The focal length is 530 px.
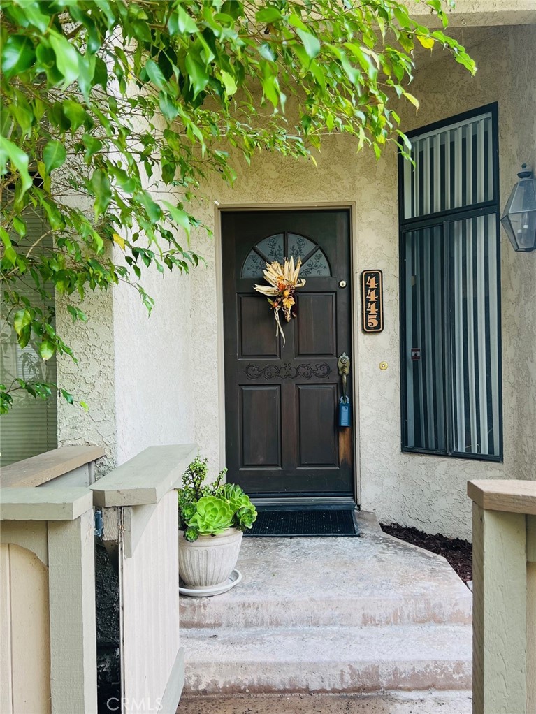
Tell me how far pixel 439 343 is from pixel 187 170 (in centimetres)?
226

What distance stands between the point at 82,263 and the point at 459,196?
257 cm

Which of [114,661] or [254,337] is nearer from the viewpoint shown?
[114,661]

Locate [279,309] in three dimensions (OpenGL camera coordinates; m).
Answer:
(0.08, 0.32, -3.66)

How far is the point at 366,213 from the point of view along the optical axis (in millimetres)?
3590

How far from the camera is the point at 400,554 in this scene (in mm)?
2771

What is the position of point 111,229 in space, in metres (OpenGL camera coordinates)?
(-0.46, 0.38, -1.58)

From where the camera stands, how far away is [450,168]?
11.0 ft

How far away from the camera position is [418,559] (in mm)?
2686

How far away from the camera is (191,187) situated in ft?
11.2

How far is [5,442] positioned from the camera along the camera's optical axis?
2043 millimetres

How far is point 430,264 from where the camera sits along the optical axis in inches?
136

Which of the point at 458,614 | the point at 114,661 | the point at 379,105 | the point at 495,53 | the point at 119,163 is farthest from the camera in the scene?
the point at 495,53

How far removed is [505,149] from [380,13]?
2.05 metres

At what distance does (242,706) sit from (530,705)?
1239 millimetres

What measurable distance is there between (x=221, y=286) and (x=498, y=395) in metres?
1.90

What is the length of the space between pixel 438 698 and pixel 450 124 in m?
3.08

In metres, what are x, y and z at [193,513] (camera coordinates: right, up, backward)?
(-0.32, -0.67, -2.29)

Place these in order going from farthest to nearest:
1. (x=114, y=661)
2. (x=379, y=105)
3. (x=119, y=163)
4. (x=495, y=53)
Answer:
(x=495, y=53) > (x=114, y=661) > (x=379, y=105) > (x=119, y=163)

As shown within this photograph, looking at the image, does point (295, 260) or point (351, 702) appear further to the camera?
point (295, 260)

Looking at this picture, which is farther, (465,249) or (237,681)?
(465,249)

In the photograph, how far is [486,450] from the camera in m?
3.19

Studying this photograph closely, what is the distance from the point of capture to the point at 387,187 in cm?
357
